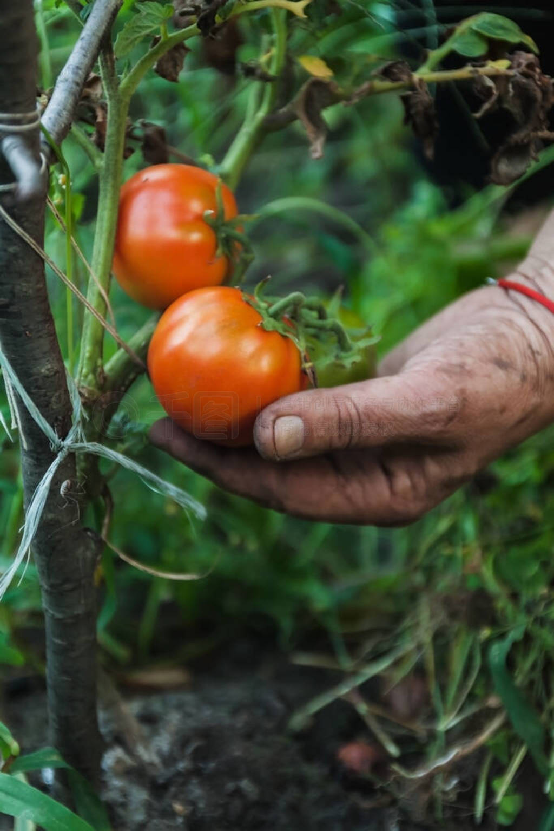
Of the ripe red tomato near column 219, row 364 and the green unripe tomato near column 354, row 369, the lower depth value goes to the ripe red tomato.
The depth of the surface at column 79, row 575 is 543 mm.
The z-distance from the camera to the hairy plant stem near column 105, row 229 is 545 mm.
The real-world distance between the green unripe tomato near column 354, row 369 and the tomato stem near column 264, row 107 is approximately 135 mm.
The distance between the lens and the green leaf near column 516, row 704 is 618 mm.
From the lens, the surface at column 8, row 701 is about 698 mm away.
The tomato stem near column 264, row 107 has a depth from the camera of 591 mm.
The actual distance between the green leaf near column 516, row 704 and the hairy plant stem near column 105, row 229 is close to 305 mm.
